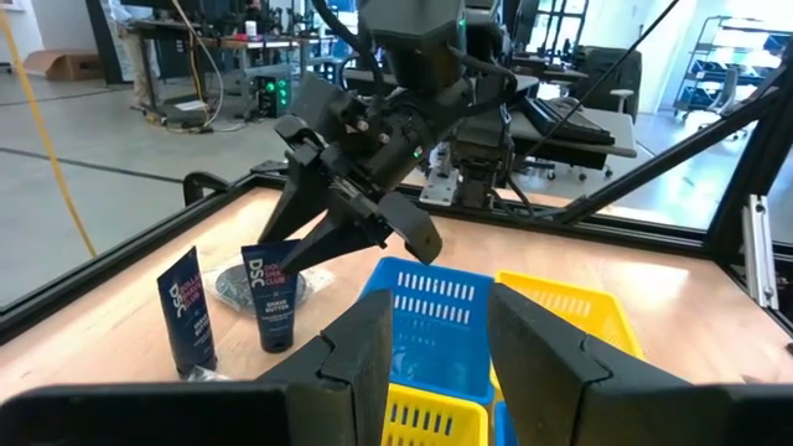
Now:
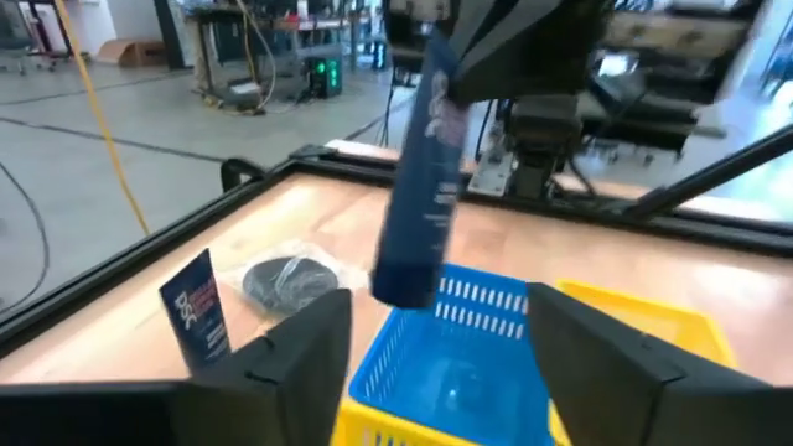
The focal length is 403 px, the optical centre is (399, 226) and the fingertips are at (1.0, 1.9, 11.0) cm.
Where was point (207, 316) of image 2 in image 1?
[194, 307]
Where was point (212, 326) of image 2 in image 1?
[198, 316]
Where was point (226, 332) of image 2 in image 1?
[209, 322]
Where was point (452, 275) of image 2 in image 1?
[409, 270]
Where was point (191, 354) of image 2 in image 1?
[179, 342]
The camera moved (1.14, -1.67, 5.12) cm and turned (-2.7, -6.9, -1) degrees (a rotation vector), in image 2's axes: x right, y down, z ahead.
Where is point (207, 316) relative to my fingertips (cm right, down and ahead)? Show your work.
Same point in image 1: (194, 307)
Lens distortion: small
Corrected for the turn = (194, 307) rotated by (2.7, 6.9, 1) degrees = (252, 281)
Shift in x = 252 − 207 = 45 px
Pixels from centre = 252 − 399 = -147 px
Depth = (focal length × move right − pixels from centre × move ahead) / shift = (403 × 1.14 − (-147) × 5.12) / 45 = (459.42 − (-752.64)) / 45 = 1212.06 / 45 = 26.9 cm
Right of the camera = (x − centre x) × depth / focal length = (207 − 399) × 26.9 / 403 = -12.8 cm
Down from the camera = (y − centre y) × depth / focal length = (316 − 226) × 26.9 / 403 = 6.0 cm
Offset = (right, down, depth) − fingertips = (-12.8, 6.0, 26.9) − (1.0, 1.9, 11.0) = (-13.8, 4.1, 15.9) cm
Between the fingers? no
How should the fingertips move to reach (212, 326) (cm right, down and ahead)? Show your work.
Same point in image 1: (198, 316)
Lens distortion: small
Corrected for the turn = (198, 316) rotated by (2.7, 6.9, 1) degrees = (256, 289)
Shift in x = 256 − 212 = 44 px
Pixels from centre = 256 − 399 = -143 px
Depth = (focal length × move right − pixels from centre × move ahead) / shift = (403 × 1.14 − (-143) × 5.12) / 44 = (459.42 − (-732.16)) / 44 = 1191.58 / 44 = 27.1 cm
Right of the camera ≈ -12.7 cm
Down from the camera ≈ 6.7 cm
Offset = (right, down, depth) − fingertips = (-12.7, 6.7, 27.1) − (1.0, 1.9, 11.0) = (-13.7, 4.8, 16.1) cm
Between the fingers? no
